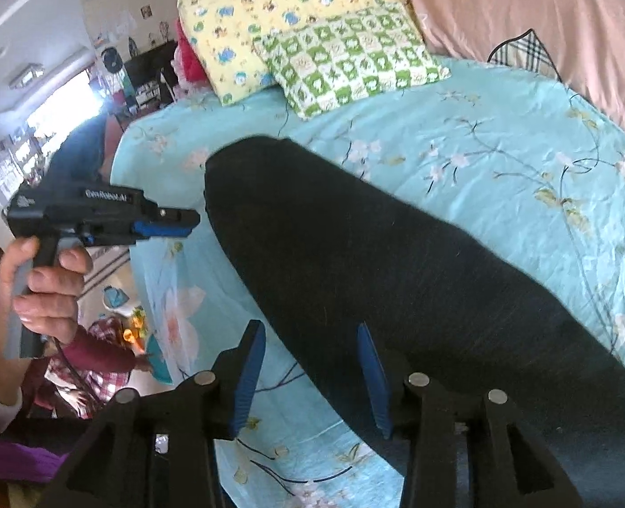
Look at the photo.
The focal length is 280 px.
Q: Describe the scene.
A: A dark piece of fabric lies across a bed with a light blue floral sheet, with patterned pillows at the far side. Black gripper jaws with blue pads reach in from the bottom, and a hand on the left holds another black and blue gripper. Behind it is a cluttered, brightly lit room with at least one other person partly in view.
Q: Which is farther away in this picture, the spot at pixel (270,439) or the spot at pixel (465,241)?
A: The spot at pixel (465,241).
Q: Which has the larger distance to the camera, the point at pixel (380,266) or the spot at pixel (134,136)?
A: The spot at pixel (134,136).
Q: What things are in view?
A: In view are a bed with a floral sheet, patterned pillows, a dark piece of fabric, a hand holding a gripper, the camera's own gripper jaws, and a cluttered room behind.
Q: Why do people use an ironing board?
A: It gives a flat, padded, heat-resistant surface for pressing wrinkles out of clothes.
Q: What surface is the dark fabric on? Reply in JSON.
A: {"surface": "bed"}
